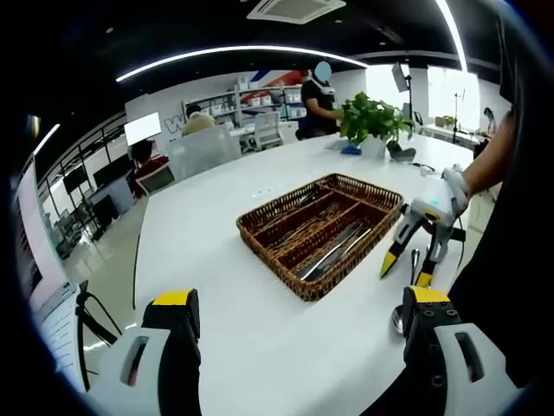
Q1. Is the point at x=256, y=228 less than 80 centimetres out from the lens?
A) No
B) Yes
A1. B

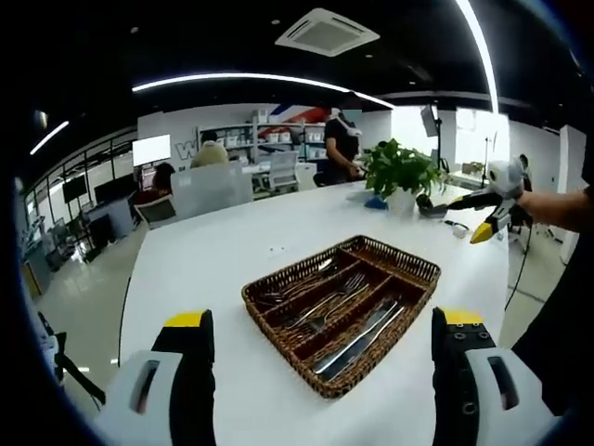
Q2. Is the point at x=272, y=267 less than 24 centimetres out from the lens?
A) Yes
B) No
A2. B

